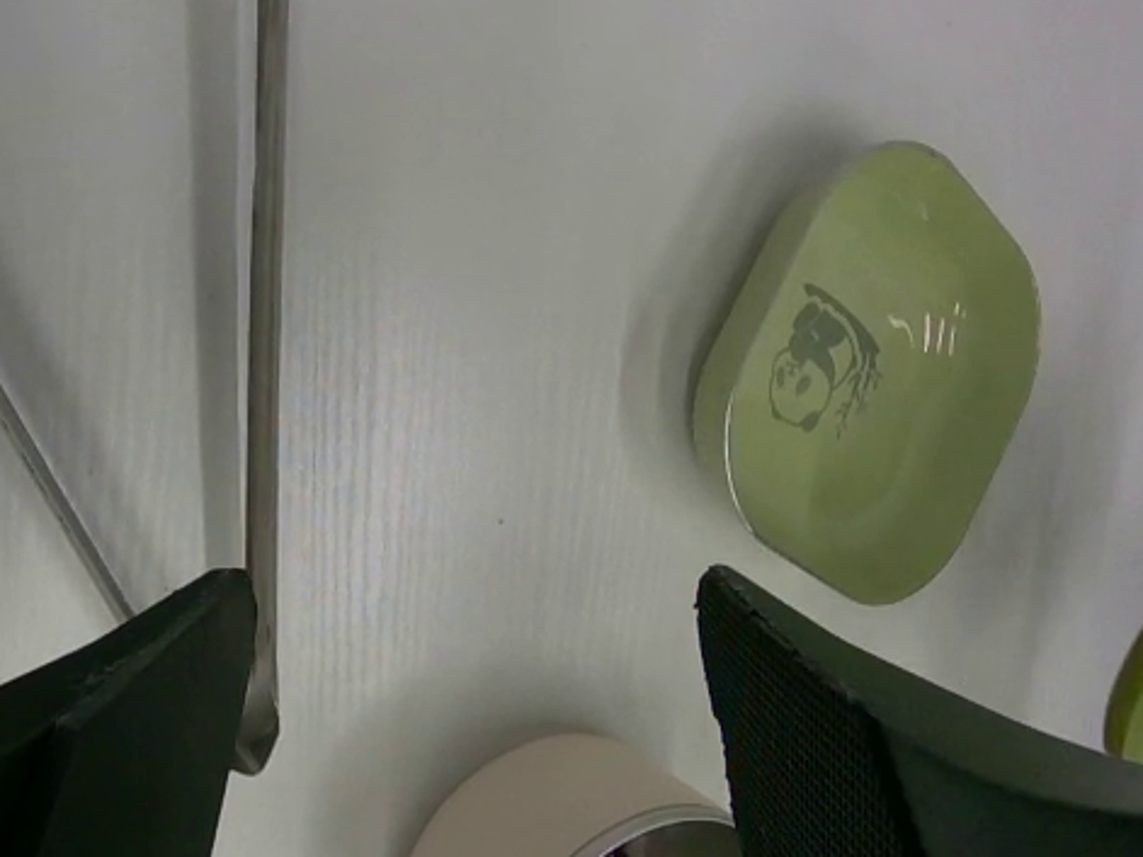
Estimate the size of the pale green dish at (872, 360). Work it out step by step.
Actual span ≈ 14.2 cm
Edge pixels: (782, 553), (967, 182)
Apparent span = √((967 − 782)² + (553 − 182)²) = 415 px
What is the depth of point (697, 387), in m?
0.329
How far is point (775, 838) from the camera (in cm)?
11.2
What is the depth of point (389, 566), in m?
0.285
